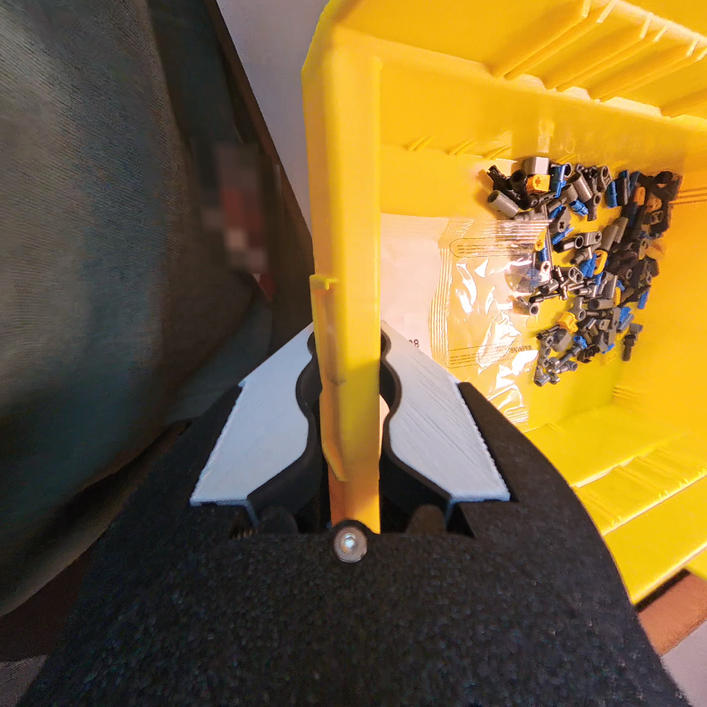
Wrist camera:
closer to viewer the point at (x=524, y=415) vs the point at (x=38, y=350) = the point at (x=38, y=350)
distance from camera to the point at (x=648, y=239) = 0.225 m
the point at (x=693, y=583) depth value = 0.333 m
